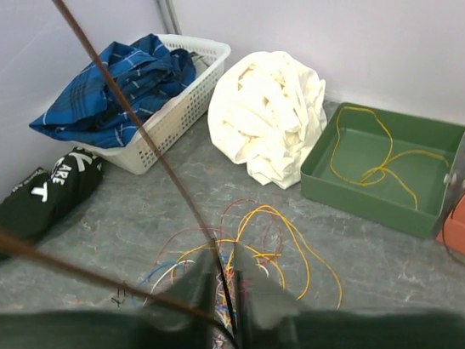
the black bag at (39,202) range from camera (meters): 0.578
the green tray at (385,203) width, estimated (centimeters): 20.6
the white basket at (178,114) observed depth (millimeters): 631
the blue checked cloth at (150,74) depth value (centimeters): 54.6
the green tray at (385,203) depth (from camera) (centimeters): 44.9
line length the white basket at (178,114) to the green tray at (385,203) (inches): 15.6
